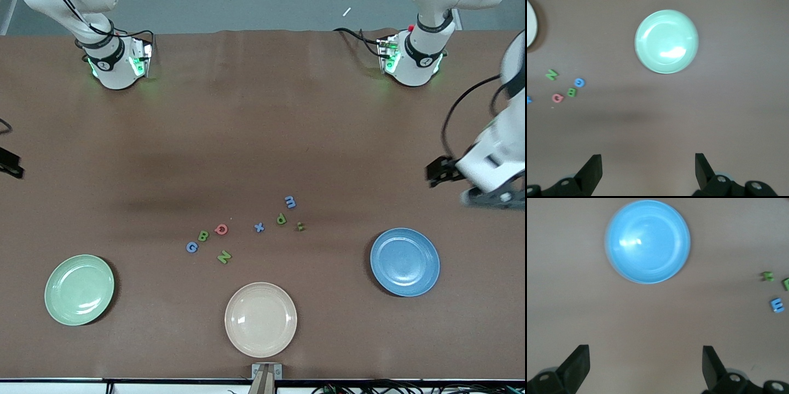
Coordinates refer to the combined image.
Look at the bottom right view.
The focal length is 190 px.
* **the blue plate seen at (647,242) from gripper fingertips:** 35.9 centimetres
